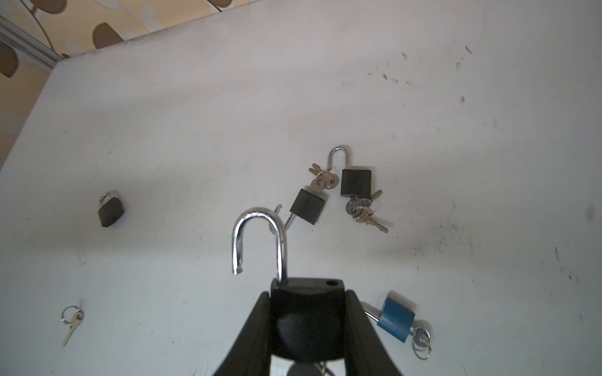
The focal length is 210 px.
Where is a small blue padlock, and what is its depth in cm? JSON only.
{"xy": [393, 319], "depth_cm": 18.2}
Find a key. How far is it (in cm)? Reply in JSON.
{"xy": [76, 320], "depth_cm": 27.8}
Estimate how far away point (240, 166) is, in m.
0.29
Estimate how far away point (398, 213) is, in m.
0.22
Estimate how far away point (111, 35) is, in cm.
50.8
